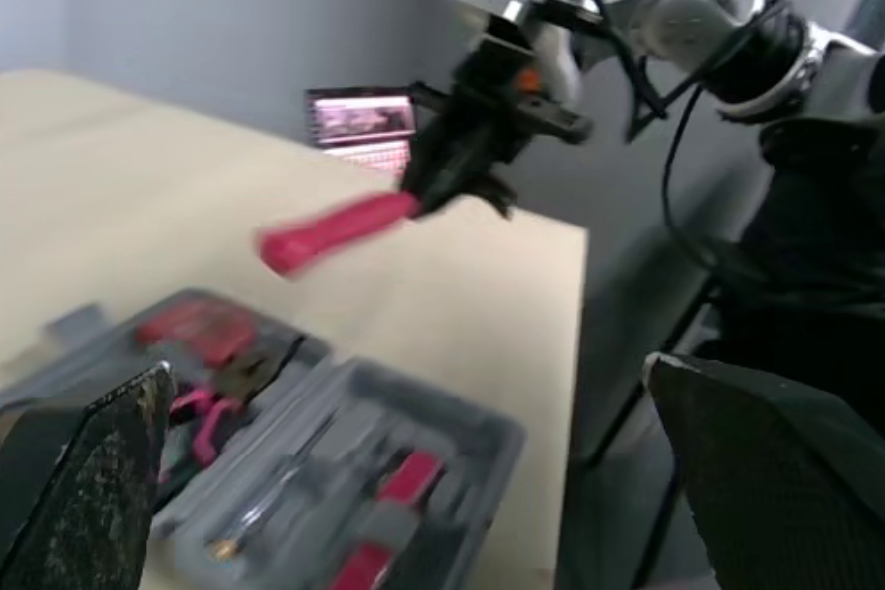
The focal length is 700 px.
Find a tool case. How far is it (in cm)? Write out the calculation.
Position in the image: (336, 524)
Edges: (217, 459), (472, 566)
Apparent size = √((472 - 217)² + (566 - 459)²) = 277 px
True size ≈ 12.5 cm
Distance = focal length × true size / apparent size = 700 × 12.5 / 277 = 31.6 cm
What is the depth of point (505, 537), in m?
0.346
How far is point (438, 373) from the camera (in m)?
0.465
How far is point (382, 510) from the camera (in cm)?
32.2
